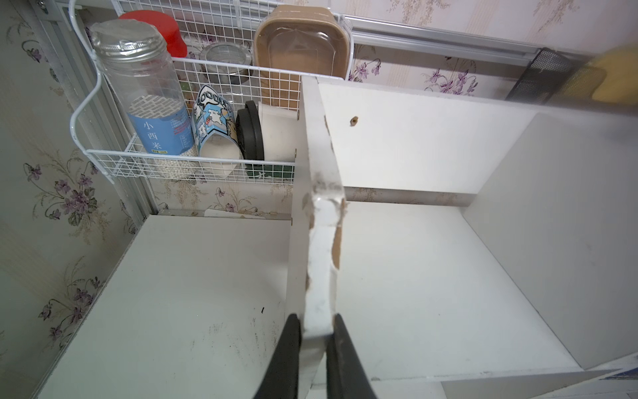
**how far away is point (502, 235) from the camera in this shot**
199 millimeters

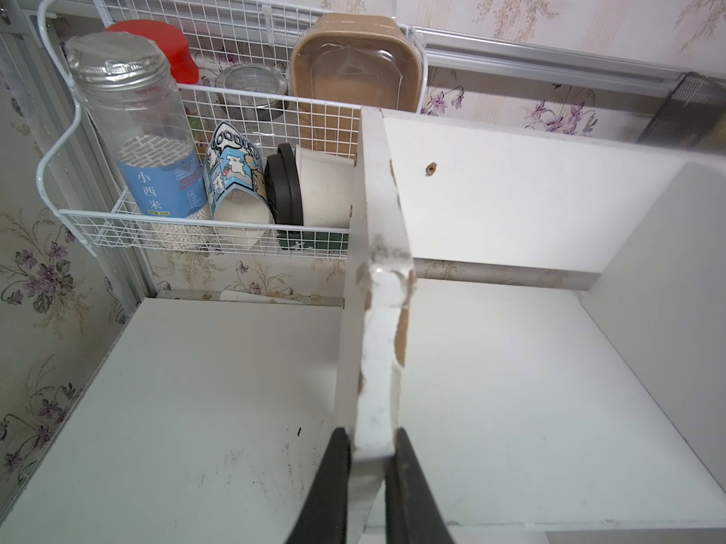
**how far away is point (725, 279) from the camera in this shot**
145 millimeters

